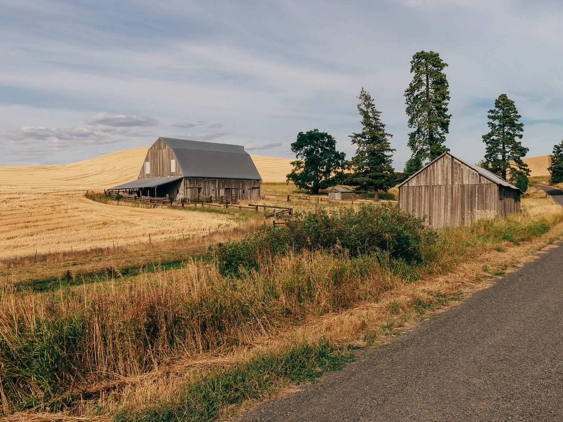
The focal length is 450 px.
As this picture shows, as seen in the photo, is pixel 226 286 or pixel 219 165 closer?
pixel 226 286

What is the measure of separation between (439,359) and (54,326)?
5554 mm

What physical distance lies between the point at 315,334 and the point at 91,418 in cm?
393

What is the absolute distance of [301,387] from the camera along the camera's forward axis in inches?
236

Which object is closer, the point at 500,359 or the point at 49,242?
the point at 500,359

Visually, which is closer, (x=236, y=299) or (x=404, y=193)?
(x=236, y=299)

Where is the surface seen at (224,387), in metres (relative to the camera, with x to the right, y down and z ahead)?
(-0.73, 2.26, 5.81)

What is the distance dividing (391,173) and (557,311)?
5317 centimetres

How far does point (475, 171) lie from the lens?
29.1 meters

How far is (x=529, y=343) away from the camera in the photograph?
7446 millimetres

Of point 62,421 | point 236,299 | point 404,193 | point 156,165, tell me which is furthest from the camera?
point 156,165

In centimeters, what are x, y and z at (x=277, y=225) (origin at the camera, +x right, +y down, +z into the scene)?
(-12, 41, 1297)

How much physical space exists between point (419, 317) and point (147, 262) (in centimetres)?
1234

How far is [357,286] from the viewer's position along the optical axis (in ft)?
34.6

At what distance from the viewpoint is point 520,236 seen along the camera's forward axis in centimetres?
2119

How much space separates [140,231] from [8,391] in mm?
25773

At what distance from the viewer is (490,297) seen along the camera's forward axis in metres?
10.7

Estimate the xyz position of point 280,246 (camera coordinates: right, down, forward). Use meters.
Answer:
(-0.04, 0.93, 11.89)

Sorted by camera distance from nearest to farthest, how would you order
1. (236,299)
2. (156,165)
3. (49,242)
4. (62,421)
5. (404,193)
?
(62,421) < (236,299) < (49,242) < (404,193) < (156,165)

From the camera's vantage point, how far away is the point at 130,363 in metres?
6.53

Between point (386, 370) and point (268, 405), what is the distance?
1.89 m

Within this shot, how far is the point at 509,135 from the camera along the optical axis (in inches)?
2521

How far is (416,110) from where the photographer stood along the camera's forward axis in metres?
48.2
